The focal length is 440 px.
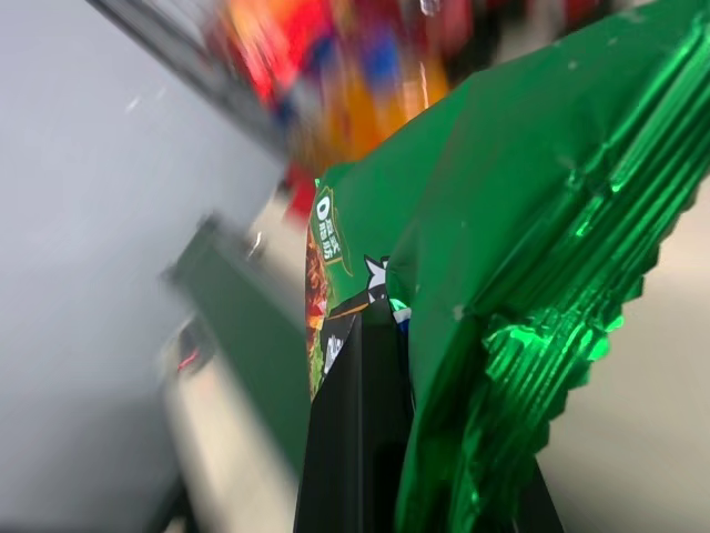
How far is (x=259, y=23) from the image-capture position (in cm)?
22.0

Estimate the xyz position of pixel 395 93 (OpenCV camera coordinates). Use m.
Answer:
(0.025, -0.115, 0.281)

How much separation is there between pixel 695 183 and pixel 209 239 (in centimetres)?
61.2

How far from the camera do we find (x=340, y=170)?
159mm

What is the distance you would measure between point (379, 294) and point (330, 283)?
1.67 inches

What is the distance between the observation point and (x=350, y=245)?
133mm

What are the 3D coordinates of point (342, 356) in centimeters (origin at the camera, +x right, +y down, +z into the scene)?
(-0.3, 1.6, 7.9)

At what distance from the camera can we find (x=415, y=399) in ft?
0.22

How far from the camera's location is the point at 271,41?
0.715ft

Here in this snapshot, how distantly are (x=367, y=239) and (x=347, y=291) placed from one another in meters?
0.02

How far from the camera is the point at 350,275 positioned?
12.9cm

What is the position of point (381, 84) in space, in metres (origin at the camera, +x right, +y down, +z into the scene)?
(0.016, -0.120, 0.278)

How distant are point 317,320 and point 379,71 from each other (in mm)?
192

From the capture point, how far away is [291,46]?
0.22 metres

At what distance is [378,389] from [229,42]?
9.57 inches

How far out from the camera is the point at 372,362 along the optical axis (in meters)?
0.07

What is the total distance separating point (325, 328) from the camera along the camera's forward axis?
0.14 meters
